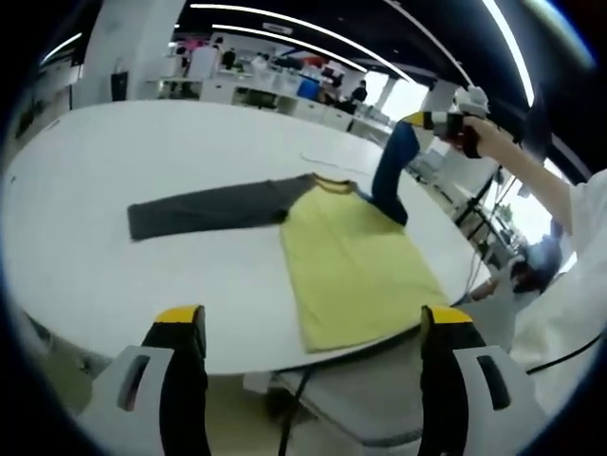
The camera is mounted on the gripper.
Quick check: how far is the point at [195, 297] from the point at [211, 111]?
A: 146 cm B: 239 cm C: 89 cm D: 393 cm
C
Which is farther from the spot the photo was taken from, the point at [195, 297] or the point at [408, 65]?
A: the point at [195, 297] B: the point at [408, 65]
B
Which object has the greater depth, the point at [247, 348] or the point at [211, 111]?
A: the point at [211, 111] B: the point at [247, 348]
A
